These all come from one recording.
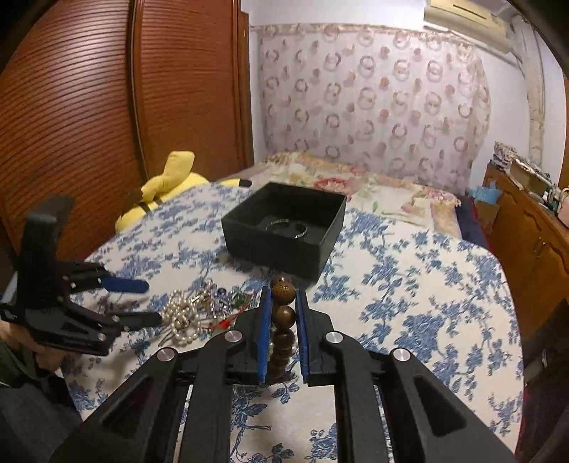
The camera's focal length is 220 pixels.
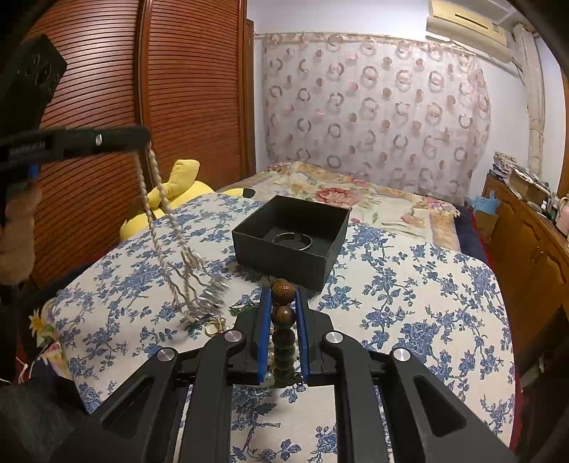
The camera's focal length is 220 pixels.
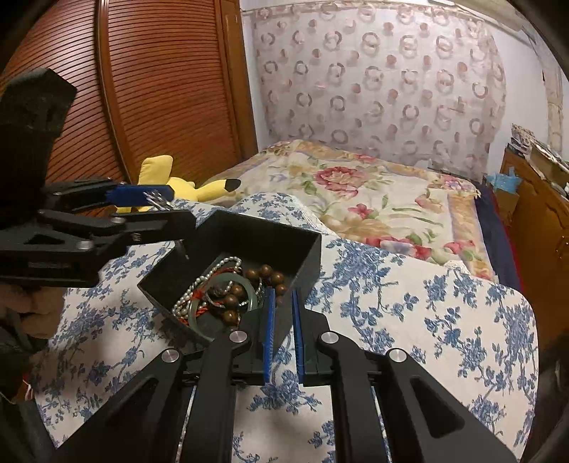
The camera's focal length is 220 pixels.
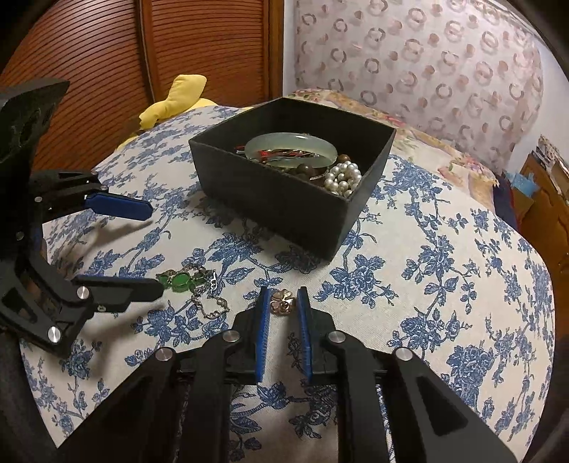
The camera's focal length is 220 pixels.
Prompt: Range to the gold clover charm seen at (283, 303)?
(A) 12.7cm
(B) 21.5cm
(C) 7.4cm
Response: (A)

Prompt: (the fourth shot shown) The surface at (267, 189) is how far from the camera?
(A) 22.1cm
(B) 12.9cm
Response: (B)

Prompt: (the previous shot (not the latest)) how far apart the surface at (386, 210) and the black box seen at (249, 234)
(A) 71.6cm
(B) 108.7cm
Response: (A)

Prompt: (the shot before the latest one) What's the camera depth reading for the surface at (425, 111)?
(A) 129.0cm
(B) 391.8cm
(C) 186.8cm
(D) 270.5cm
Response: (A)

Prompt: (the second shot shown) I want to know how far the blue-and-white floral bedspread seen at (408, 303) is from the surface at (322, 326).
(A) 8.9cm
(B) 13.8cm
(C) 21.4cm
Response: (C)

